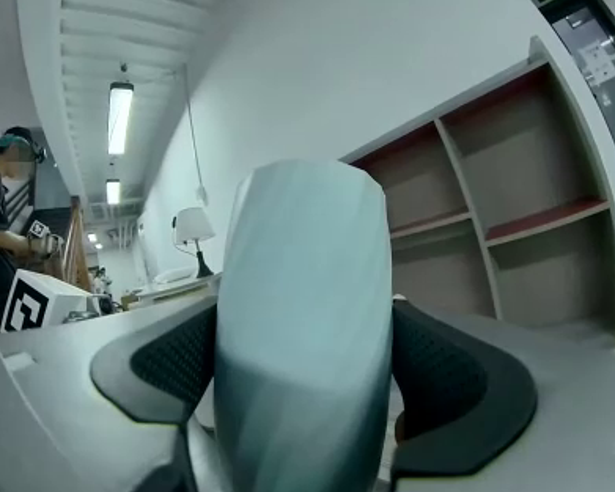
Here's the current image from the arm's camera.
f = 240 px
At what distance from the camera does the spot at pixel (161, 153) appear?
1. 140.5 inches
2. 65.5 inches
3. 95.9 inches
3

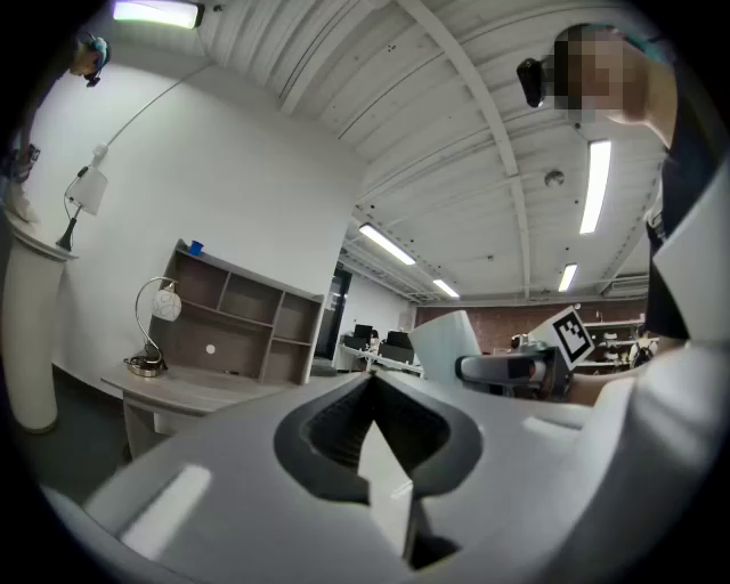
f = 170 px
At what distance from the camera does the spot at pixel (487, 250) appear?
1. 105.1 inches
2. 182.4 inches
1

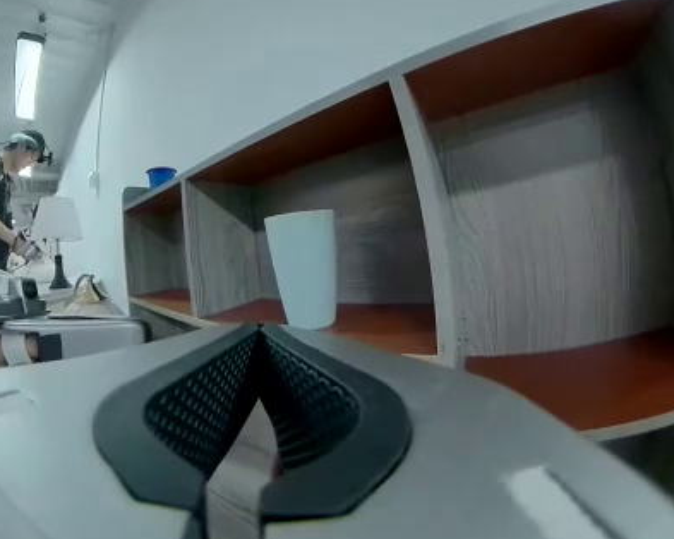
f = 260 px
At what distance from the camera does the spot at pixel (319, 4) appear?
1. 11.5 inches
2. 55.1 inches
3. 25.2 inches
1

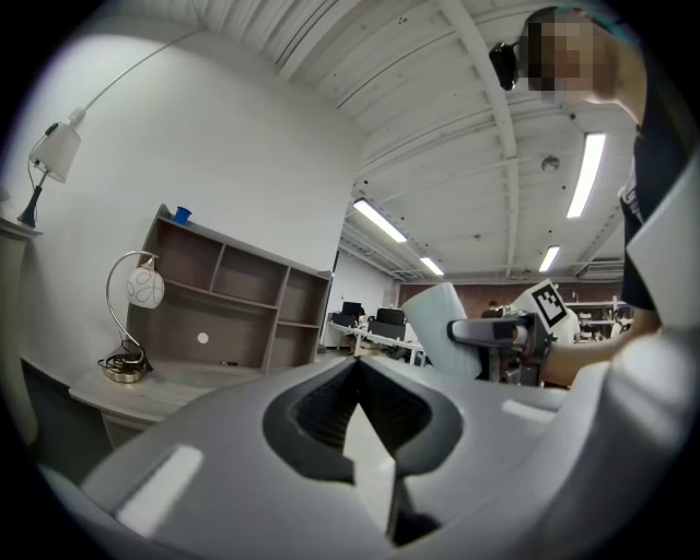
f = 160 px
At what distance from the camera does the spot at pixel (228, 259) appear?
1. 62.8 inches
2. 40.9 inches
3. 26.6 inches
3

